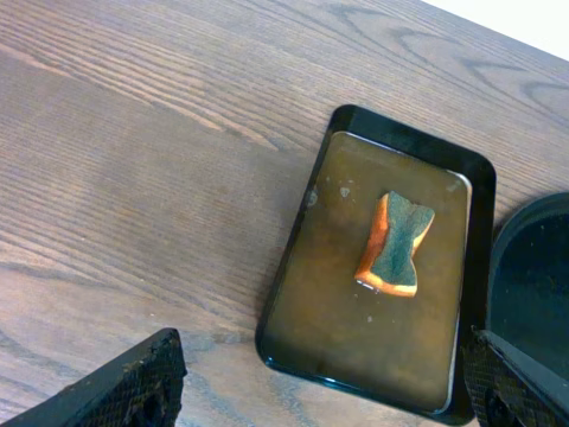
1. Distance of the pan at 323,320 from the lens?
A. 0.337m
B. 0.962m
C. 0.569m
A
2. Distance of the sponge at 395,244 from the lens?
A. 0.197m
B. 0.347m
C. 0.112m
B
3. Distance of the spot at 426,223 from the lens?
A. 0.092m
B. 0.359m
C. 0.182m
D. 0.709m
B
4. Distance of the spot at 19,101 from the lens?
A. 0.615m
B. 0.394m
B
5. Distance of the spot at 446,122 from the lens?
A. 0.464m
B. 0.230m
A
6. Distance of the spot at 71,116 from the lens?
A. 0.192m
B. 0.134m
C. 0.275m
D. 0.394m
D
